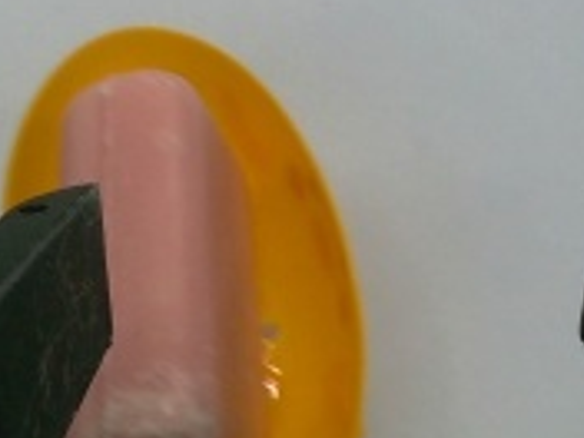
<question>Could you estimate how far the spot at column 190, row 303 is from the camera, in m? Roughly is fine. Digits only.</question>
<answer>0.14</answer>
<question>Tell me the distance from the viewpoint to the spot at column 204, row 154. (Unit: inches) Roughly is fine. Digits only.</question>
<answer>7</answer>
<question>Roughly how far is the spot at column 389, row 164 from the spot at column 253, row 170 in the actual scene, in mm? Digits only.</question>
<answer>58</answer>
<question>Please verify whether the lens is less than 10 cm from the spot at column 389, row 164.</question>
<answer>no</answer>
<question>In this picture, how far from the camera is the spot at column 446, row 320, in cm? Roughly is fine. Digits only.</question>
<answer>20</answer>
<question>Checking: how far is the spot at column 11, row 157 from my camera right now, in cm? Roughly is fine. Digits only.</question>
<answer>16</answer>
